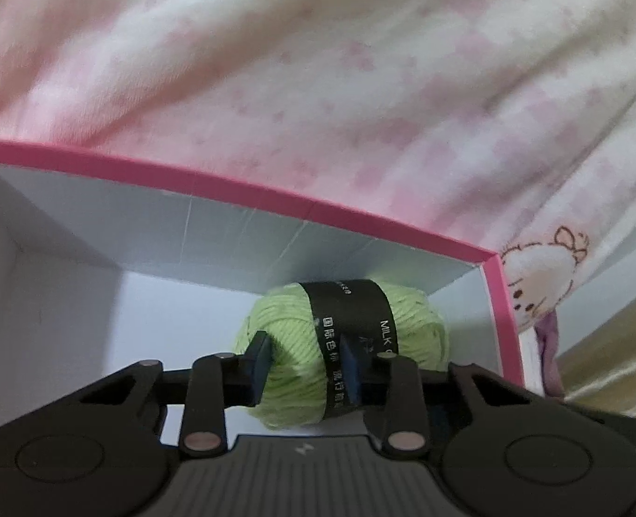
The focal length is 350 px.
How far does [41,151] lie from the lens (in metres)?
0.105

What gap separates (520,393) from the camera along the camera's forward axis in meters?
0.077

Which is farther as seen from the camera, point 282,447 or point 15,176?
point 15,176

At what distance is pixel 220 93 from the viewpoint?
0.147 m

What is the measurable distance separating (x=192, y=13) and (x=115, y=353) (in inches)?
6.59

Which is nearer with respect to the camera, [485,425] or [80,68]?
[485,425]

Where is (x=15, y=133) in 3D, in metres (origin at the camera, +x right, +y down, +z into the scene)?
(-0.139, -0.059, 0.108)

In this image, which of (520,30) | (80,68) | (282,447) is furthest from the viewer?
(520,30)

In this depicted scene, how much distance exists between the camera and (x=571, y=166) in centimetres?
20.0

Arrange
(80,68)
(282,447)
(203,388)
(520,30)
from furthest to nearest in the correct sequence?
(520,30), (80,68), (203,388), (282,447)

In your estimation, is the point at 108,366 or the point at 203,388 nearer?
the point at 203,388

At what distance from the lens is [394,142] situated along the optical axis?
177 millimetres

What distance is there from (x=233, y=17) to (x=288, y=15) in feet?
0.080

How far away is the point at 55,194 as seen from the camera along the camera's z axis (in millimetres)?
126

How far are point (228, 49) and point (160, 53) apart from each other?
0.031 m

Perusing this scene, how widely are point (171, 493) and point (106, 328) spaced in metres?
0.144

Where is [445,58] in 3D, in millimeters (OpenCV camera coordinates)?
(66, -102, 148)

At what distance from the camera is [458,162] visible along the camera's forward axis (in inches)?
7.41

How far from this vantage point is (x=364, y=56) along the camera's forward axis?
14.9 centimetres

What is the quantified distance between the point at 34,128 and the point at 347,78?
15.5cm

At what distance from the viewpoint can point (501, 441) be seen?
2.27 inches

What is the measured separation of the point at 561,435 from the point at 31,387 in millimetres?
210

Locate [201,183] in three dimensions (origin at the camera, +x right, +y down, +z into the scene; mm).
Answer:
(-48, -31, 136)
